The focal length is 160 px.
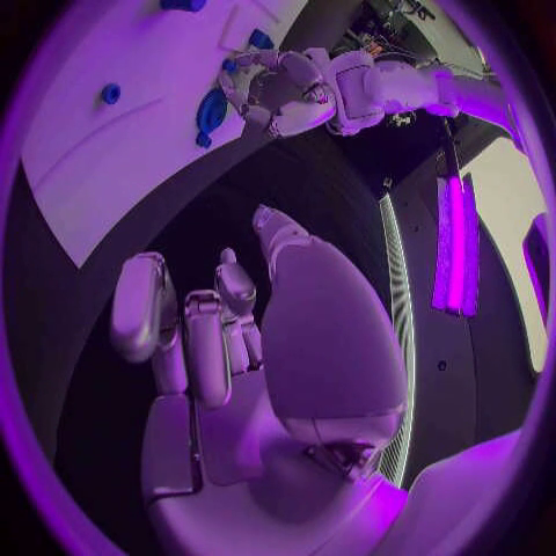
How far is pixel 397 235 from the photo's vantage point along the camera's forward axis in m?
1.942

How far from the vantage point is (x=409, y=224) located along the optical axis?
175.5 centimetres

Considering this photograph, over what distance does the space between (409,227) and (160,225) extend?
268.7cm

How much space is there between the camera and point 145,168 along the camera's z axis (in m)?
0.140

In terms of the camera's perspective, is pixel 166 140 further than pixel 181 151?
No

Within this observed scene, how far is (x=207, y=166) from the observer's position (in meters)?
0.304

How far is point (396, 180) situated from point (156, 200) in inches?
131.67

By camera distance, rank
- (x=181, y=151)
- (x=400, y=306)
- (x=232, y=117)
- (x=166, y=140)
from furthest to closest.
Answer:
(x=400, y=306) > (x=232, y=117) > (x=181, y=151) > (x=166, y=140)

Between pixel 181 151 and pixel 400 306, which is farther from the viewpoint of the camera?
pixel 400 306

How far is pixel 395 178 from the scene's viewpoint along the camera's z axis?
2126 millimetres

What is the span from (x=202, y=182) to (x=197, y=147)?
0.115 metres

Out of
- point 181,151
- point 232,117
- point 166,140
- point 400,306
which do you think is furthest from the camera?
point 400,306

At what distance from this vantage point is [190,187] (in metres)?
0.292

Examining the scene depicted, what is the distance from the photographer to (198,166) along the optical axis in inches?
10.76

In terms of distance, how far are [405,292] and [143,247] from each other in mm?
2311

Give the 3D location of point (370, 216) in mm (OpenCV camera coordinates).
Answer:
(1403, -715, 2004)

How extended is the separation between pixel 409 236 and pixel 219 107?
2.522 meters

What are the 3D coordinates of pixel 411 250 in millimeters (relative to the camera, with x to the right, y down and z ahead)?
(1831, -275, 1617)

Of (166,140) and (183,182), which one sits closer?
(166,140)

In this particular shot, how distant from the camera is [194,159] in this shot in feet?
0.753

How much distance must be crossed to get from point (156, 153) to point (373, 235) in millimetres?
2337

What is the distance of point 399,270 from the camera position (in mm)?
1764

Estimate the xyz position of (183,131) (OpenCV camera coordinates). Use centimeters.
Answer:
(-13.1, -16.6, 16.4)
